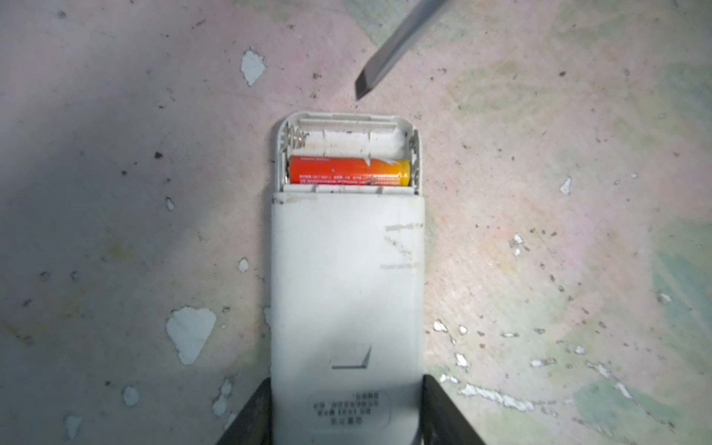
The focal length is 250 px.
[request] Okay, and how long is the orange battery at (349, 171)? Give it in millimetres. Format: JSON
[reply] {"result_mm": 44}
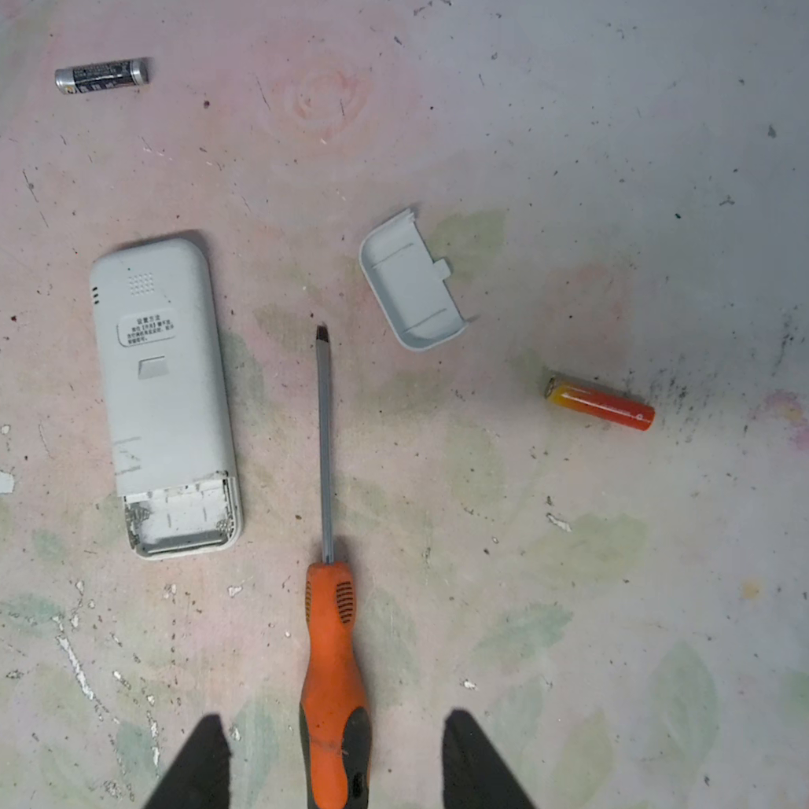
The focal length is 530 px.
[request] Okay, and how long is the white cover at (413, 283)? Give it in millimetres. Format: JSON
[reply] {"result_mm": 58}
